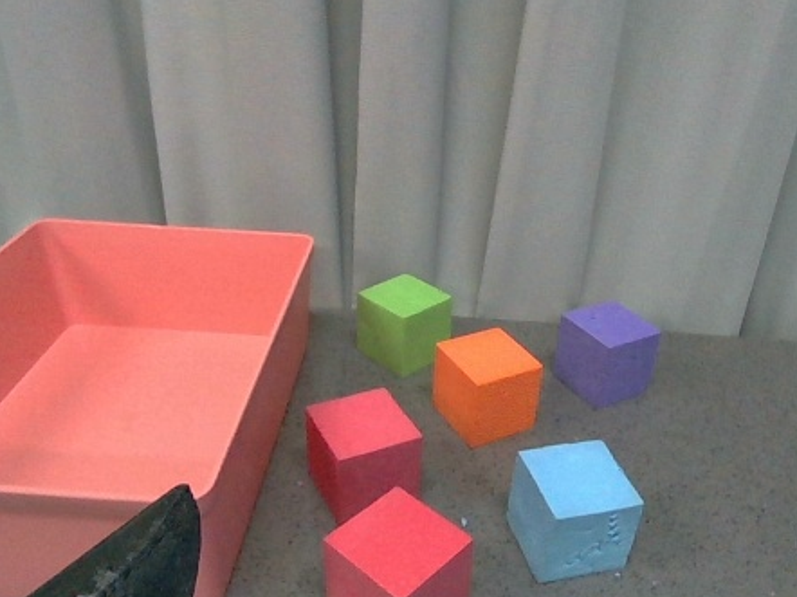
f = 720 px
Turn this photo 90° to the right: does the plain blue block at (576, 505) end up below or above the red block at (399, 561)? below
If the camera image were flipped horizontally, on which side of the plain blue block at (576, 505) would the red block at (399, 561) appear, left or right? right
